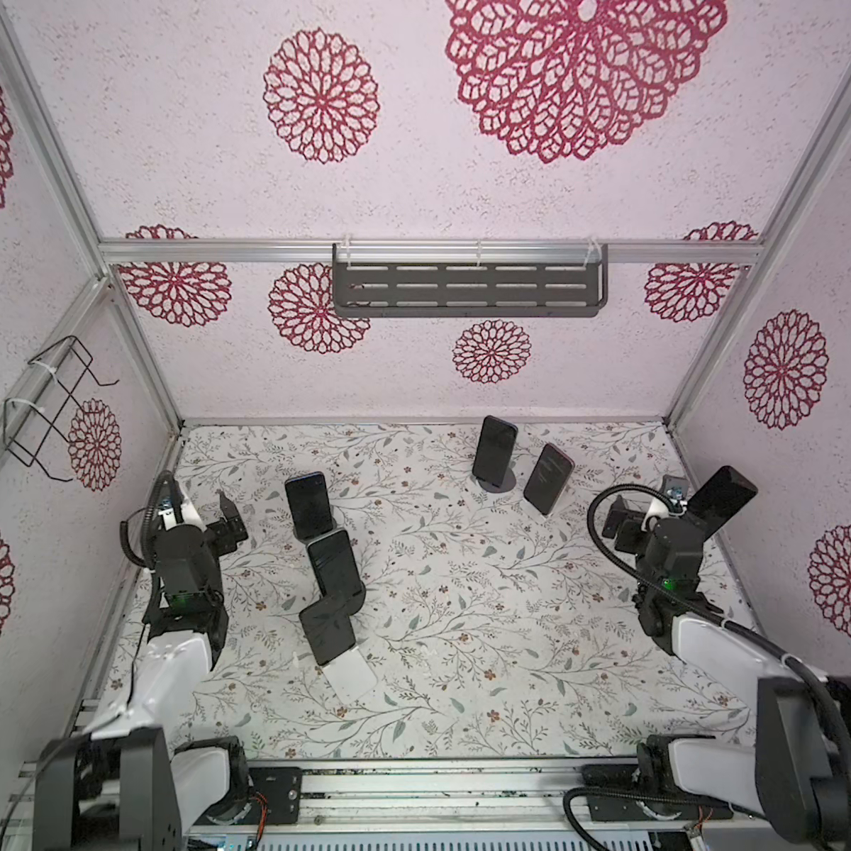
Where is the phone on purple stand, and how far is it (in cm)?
(308, 509), 94.6 cm
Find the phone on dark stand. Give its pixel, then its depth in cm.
(336, 549), 83.4 cm
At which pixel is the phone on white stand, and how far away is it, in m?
(330, 630), 0.949 m
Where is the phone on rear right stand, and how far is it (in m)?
(553, 466), 0.985 m
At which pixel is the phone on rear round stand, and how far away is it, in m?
(496, 442), 1.031 m
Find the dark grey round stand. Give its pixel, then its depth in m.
(350, 596), 0.918 m
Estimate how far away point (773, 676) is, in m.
0.48
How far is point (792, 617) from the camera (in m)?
0.91
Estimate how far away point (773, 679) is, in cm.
47.8
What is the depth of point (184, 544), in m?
0.65
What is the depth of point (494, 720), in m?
0.82
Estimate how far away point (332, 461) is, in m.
1.16
